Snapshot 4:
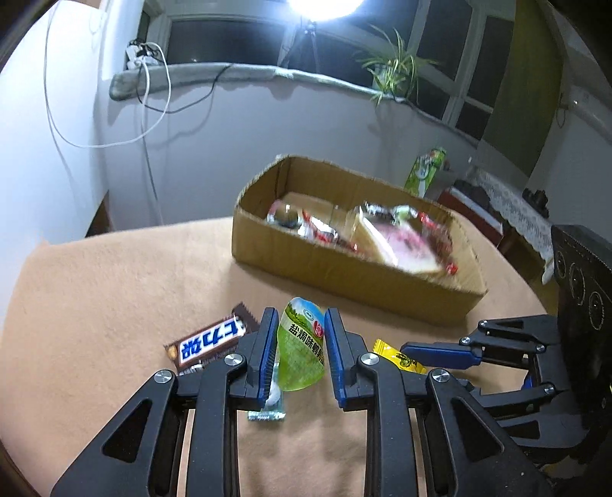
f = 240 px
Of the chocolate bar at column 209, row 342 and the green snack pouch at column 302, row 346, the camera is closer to the green snack pouch.
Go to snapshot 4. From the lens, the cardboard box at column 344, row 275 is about 196 millimeters away.
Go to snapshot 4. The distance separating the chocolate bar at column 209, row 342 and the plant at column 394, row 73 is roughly 791 millimeters.
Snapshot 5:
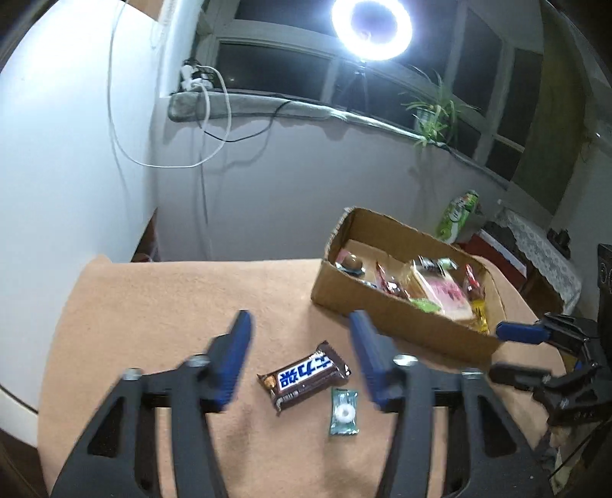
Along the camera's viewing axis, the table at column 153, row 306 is 211 millimeters out.
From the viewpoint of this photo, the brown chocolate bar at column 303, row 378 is 174 millimeters away.
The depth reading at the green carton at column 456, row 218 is 840 millimeters.
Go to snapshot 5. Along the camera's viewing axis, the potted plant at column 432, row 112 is 595 millimeters out.
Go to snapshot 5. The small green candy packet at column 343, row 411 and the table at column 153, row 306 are 215 millimeters apart.
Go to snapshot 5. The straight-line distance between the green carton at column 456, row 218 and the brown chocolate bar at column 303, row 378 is 974 millimeters.
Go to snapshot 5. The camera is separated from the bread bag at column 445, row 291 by 264 millimeters.
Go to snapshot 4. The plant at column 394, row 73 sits 515 millimeters from the camera.
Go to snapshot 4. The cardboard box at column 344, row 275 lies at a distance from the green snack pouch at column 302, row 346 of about 106 millimeters.
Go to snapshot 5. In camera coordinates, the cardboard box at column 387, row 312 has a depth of 225 millimeters.
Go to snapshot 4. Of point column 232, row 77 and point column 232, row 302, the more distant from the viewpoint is point column 232, row 77.
